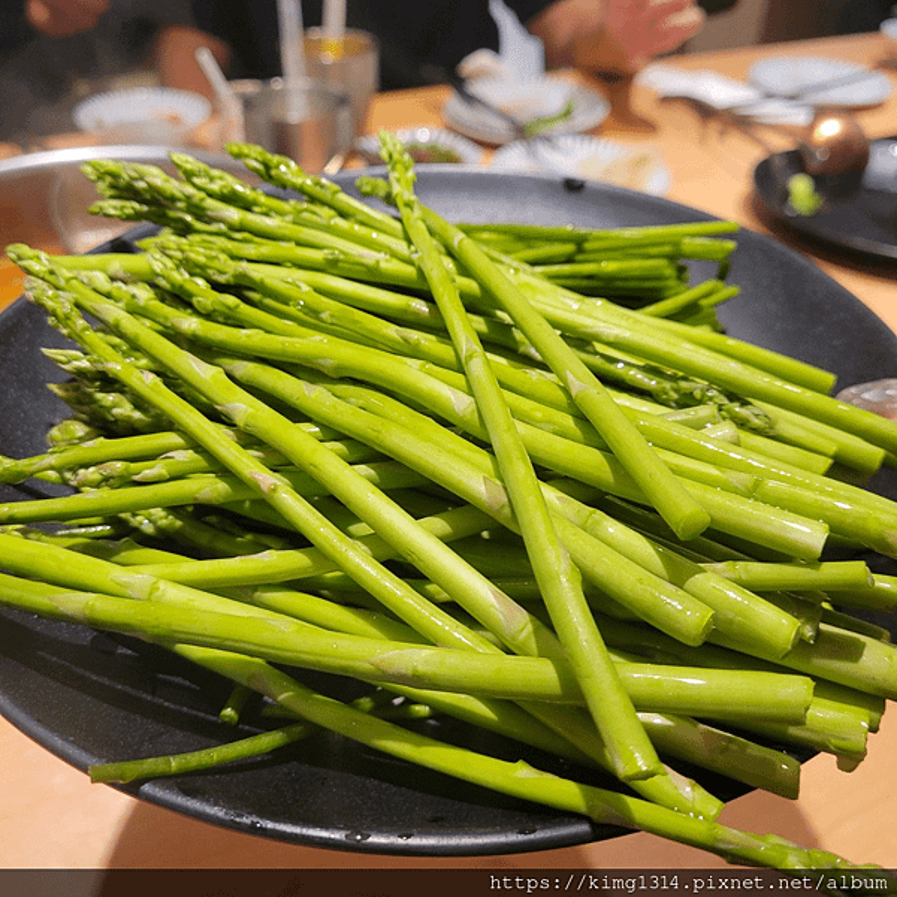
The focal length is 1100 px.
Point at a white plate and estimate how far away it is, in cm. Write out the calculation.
Pixel: (588, 162)
Edge pixels: (497, 150), (669, 172)
Size in the image = √((669 − 497)² + (172 − 150)²) = 173 px
Real size ≈ 12.2 cm
Distance from the camera = focal length × real size / size in the image = 1100 × 12.2 / 173 = 77.6 cm
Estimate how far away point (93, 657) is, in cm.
43.8
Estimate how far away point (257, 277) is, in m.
0.47
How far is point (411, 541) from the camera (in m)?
0.42
